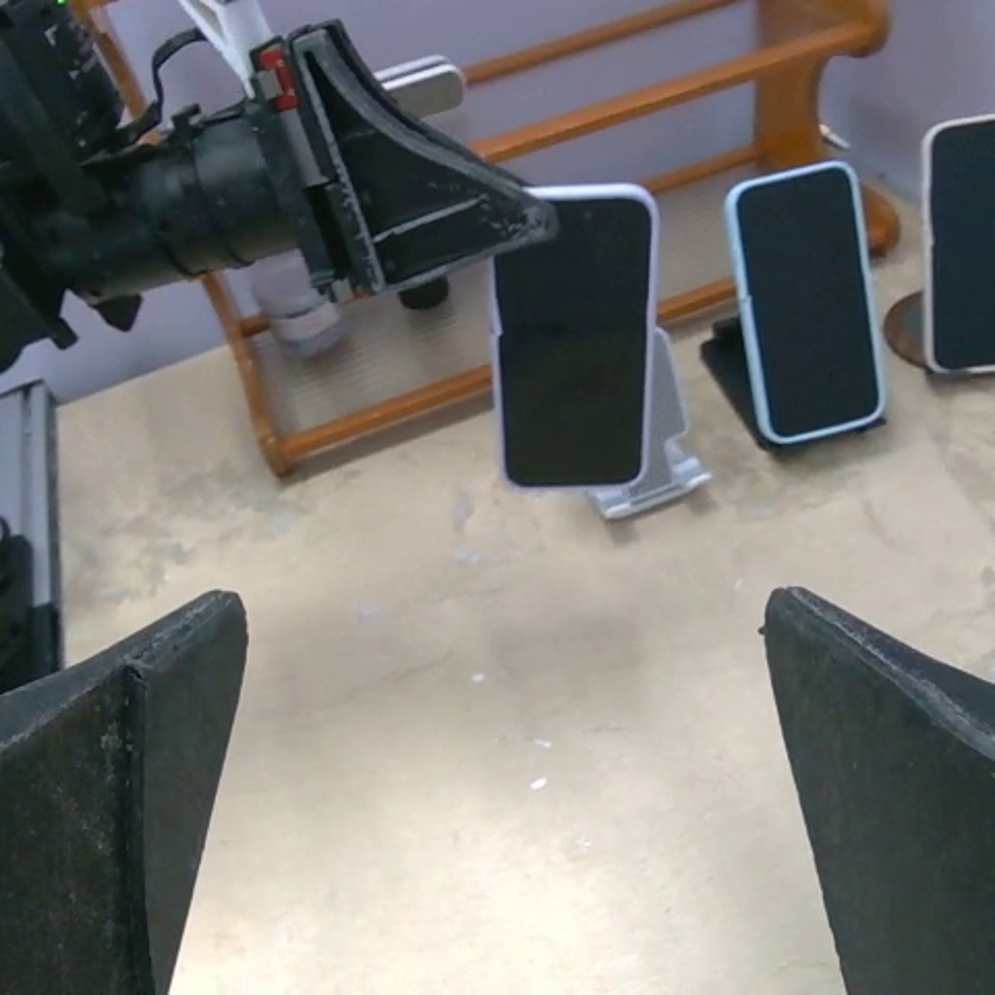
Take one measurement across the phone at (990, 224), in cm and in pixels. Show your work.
True size ≈ 15.0 cm
Endpoints: (990, 115), (990, 372)
Apparent size = 372 − 115 = 257 px
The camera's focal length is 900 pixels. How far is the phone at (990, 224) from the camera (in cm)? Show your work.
Depth = focal length × true size ÷ apparent size = 900 × 15.0 ÷ 257 = 52.5 cm
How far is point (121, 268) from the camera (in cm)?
37.1
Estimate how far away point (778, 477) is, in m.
0.548
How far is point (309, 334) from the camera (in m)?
0.679
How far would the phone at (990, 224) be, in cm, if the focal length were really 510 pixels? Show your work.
Depth = focal length × true size ÷ apparent size = 510 × 15.0 ÷ 257 = 29.8 cm
